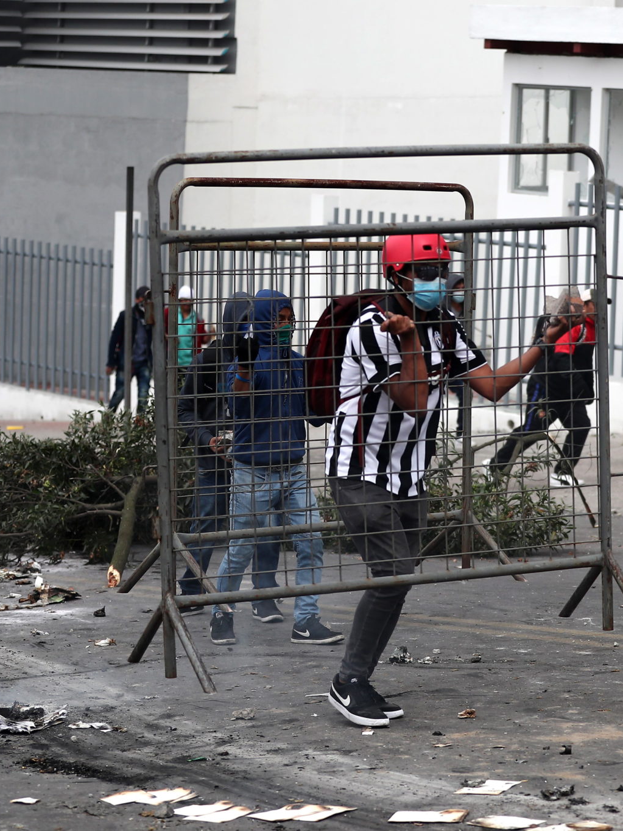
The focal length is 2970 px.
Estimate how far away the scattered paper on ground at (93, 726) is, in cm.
1157.0
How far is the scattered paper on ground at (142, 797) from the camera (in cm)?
993.0
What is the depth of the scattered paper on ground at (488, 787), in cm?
996.1
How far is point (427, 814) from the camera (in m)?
9.41
